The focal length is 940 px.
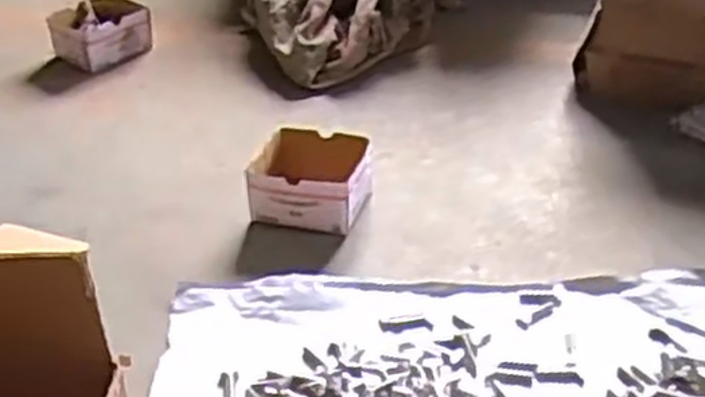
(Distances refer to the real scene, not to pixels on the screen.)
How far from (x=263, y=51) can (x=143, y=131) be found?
36.7 cm

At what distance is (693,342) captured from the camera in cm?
112.0

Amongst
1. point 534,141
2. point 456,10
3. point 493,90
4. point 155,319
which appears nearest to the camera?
point 155,319

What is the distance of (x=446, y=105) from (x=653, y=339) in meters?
0.67

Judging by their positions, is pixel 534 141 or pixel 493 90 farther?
pixel 493 90

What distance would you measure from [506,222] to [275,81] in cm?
58.0

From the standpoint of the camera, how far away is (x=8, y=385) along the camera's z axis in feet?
2.83

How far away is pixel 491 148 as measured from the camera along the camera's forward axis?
151.0 cm

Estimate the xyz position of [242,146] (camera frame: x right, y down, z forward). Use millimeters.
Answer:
(-177, -85, 1513)

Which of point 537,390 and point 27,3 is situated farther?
point 27,3

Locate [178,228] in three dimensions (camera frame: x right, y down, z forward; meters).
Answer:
(-0.249, 0.042, 1.340)

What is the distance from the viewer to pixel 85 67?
6.048ft

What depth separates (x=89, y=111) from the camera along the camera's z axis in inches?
65.99

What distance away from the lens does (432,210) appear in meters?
1.37

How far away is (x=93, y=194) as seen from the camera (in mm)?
1413

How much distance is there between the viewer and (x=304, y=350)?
1.12 meters

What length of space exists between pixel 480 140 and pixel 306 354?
568 millimetres

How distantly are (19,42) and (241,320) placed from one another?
3.294 feet

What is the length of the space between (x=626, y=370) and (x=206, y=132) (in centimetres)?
79.3

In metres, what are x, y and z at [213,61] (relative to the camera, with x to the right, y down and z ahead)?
(-0.273, -0.269, 1.833)

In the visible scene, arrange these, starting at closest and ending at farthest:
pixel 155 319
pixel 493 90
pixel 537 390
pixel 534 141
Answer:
pixel 537 390 < pixel 155 319 < pixel 534 141 < pixel 493 90

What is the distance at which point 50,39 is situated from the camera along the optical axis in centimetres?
190.0

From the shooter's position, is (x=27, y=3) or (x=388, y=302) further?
(x=27, y=3)
